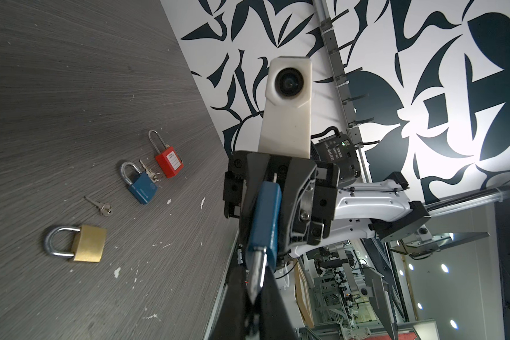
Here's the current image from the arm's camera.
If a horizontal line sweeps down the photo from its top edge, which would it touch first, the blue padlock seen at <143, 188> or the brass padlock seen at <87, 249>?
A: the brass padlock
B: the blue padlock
B

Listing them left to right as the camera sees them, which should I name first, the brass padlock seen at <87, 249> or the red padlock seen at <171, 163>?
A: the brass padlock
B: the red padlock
A

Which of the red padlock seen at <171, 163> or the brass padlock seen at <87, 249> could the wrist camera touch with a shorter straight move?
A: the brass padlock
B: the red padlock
A

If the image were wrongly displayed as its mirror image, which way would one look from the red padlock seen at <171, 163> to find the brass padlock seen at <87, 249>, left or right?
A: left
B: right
B

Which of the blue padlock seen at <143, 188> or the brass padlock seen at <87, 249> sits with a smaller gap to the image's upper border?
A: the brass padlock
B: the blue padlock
B

